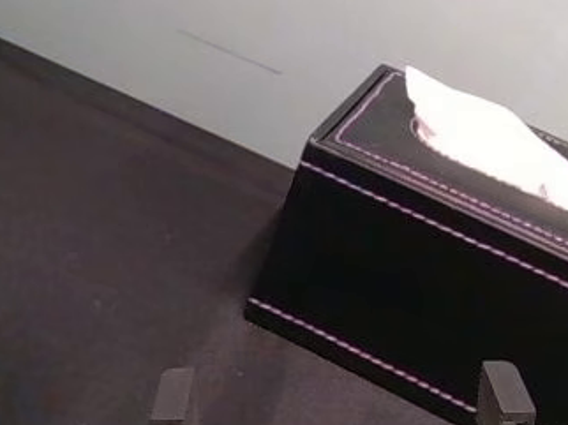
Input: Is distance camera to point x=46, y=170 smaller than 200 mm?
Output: Nope.
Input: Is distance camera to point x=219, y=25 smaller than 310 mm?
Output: Nope.
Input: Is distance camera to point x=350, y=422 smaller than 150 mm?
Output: Nope.
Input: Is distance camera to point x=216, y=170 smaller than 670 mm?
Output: Yep.
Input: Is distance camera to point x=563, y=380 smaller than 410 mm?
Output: Yep.
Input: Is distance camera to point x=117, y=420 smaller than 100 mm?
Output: Nope.
